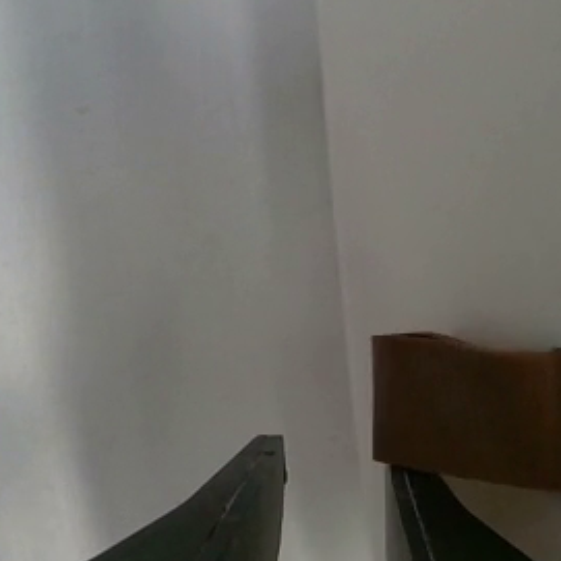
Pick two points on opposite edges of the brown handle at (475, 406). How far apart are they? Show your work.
Real size ~ 1.9 cm
Endpoints: (467, 480), (483, 348)
Size in the image = sqrt((483 - 467)**2 + (480 - 348)**2) = 133 px
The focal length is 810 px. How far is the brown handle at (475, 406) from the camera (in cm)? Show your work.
Distance from the camera = focal length * real size / size in the image = 810 * 1.9 / 133 = 11.6 cm
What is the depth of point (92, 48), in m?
0.282
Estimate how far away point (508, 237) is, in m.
0.120
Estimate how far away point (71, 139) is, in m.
0.279
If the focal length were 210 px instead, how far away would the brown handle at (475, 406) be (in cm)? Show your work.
Distance from the camera = focal length * real size / size in the image = 210 * 1.9 / 133 = 3.0 cm
